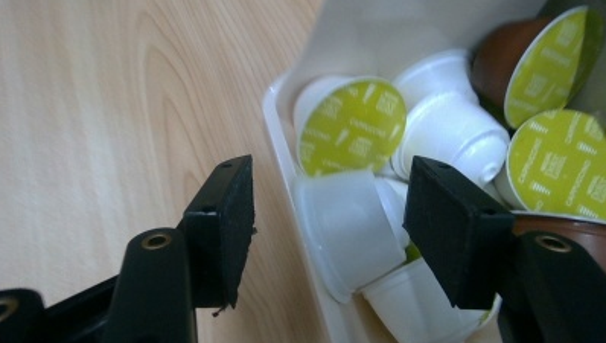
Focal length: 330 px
Input: Depth-wise, which is further back, the yellow-green foil at (349, 125) or the spot at pixel (81, 44)? Return JSON.
Output: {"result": "spot at pixel (81, 44)"}
Input: Let me know the depth of the box wall at (280, 130). [cm] Return JSON.
Output: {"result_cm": 14.0}
Input: Please tell me the depth of the spot at pixel (419, 301) as seen from the camera. [cm] Return JSON.
Output: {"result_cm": 12.4}
Input: distance from camera to the white capsule at (349, 220) (cm)? Return JSON.
Output: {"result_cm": 12.3}
Input: The yellow-green foil at (349, 125) and the white capsule at (349, 220): distance (cm)? Return JSON.
Output: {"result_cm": 4.2}
